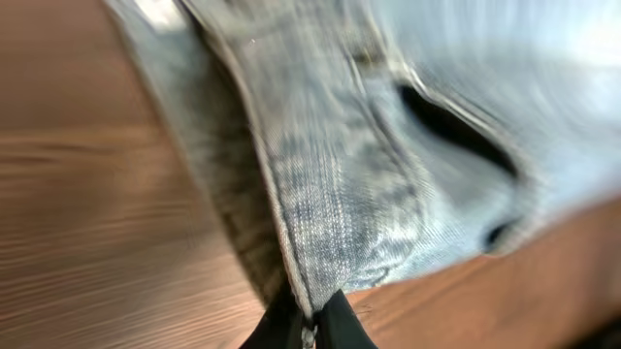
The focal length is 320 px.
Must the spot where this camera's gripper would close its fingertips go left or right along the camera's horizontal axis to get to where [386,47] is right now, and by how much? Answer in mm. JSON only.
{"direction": "right", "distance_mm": 58}

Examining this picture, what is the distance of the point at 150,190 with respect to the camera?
0.626ft

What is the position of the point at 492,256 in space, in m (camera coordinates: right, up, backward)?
(0.193, -0.086, -0.334)

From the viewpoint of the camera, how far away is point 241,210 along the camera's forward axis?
211mm

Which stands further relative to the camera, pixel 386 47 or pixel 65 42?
pixel 386 47

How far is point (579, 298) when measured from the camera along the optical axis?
0.43 meters

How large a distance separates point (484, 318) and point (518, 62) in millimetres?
273

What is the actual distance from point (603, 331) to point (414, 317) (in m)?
0.38

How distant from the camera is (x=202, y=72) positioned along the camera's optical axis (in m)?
0.19

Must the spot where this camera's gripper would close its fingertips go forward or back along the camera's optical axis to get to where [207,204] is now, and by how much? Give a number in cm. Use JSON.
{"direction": "forward", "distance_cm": 11.0}

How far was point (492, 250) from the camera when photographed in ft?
1.09

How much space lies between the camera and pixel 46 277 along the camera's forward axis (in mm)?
177

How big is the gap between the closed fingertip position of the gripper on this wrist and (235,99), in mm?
141

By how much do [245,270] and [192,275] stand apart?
0.116 feet

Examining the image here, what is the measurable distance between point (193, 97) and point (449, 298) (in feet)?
0.99

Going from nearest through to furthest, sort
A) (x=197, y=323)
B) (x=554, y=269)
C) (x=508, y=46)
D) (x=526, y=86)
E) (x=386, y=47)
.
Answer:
1. (x=197, y=323)
2. (x=386, y=47)
3. (x=508, y=46)
4. (x=526, y=86)
5. (x=554, y=269)

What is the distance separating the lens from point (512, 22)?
27.7 centimetres

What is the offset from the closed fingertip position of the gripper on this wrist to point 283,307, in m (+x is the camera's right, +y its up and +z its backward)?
(-0.005, 0.005, 0.026)

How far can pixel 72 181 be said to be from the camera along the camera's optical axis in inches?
6.84

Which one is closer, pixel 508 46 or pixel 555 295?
pixel 508 46

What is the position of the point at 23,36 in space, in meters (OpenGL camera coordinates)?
(-0.142, 0.069, -0.154)

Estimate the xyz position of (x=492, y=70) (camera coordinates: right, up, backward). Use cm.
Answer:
(16.8, 9.8, -29.1)

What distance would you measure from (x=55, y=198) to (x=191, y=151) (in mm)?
76

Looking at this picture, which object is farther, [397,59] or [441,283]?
[441,283]

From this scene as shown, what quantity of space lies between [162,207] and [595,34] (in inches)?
16.96

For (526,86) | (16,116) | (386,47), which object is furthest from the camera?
(526,86)

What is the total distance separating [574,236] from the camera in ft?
1.29
